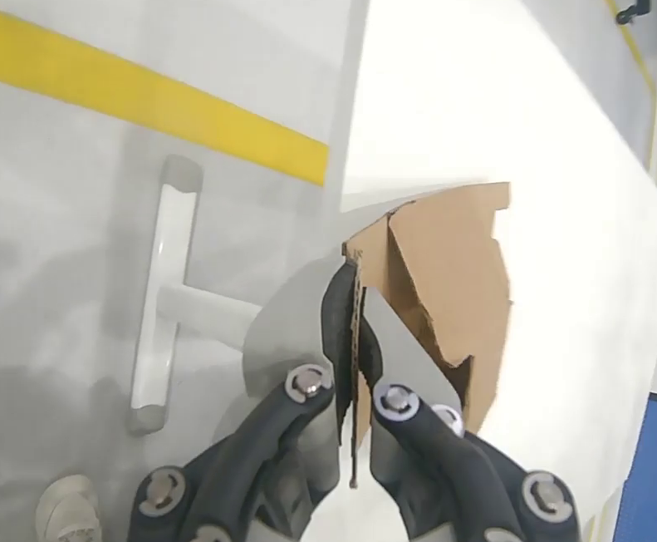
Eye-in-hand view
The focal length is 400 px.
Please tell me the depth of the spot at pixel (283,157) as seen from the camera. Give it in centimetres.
around 88.1 cm
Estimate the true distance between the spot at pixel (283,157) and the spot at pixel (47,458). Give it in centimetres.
around 70.5 cm
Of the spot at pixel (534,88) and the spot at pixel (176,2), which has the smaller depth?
the spot at pixel (534,88)
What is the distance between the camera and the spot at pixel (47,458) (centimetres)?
around 64.2 cm
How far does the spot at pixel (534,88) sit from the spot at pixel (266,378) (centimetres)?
around 32.9 cm
